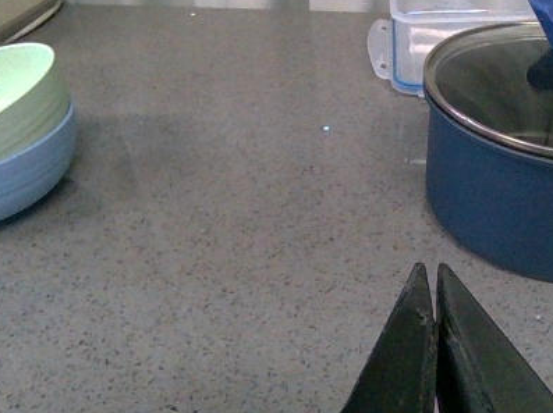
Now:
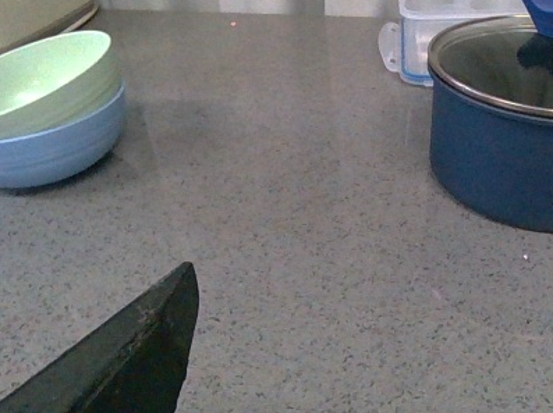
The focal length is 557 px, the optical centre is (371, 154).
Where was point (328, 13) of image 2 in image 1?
[312, 8]
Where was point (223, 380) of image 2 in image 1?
out of view
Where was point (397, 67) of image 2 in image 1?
[388, 74]
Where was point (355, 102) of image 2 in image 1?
[342, 116]
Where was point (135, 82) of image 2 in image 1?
[97, 92]
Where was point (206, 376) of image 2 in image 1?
out of view
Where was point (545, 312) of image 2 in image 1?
out of view
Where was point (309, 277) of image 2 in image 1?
[286, 347]
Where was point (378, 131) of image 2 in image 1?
[366, 152]
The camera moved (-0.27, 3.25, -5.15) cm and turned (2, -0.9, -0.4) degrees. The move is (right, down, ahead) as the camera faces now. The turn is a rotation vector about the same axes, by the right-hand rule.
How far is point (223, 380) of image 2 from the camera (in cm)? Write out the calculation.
In image 1: out of view, so can't triangulate
Depth by eye ~ 25.9 cm
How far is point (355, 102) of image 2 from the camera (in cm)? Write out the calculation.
In image 1: (342, 116)
Lens distortion: small
Corrected for the turn = (342, 116) rotated by (-2, 0.9, 0.4) degrees = (351, 135)
Parallax in y = 135 - 102 = 33 px
Pixels from centre = 135 - 154 = -19 px
Depth = (focal length * move down - pixels from centre * move ahead) / parallax = (557 * 3.25 - (-19) * (-5.15)) / 33 = (1810.25 - 97.85) / 33 = 1712.4 / 33 = 51.9 cm
